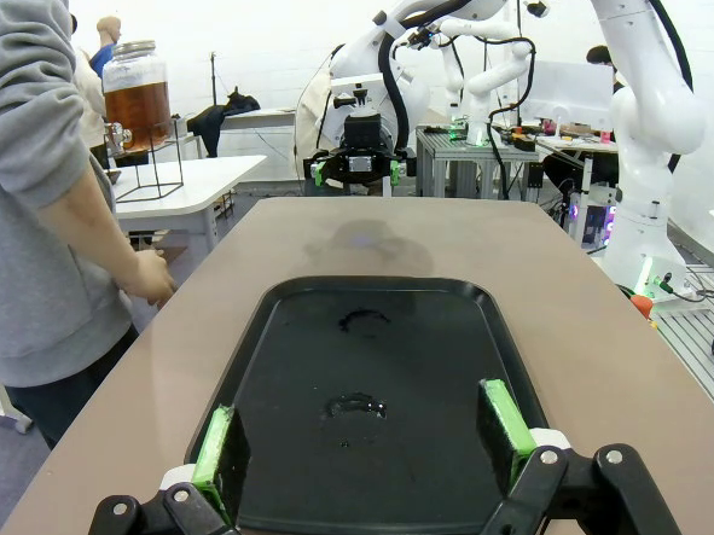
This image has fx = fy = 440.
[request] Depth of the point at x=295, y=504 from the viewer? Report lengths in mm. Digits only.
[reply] 262
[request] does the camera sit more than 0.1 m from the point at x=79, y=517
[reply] yes
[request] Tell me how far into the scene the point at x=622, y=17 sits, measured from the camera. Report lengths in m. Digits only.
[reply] 0.487
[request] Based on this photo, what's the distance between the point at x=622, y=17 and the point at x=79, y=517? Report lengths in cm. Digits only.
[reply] 84.8
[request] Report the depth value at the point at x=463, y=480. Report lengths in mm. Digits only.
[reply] 276
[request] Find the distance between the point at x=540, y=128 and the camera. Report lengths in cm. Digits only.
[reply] 242.6
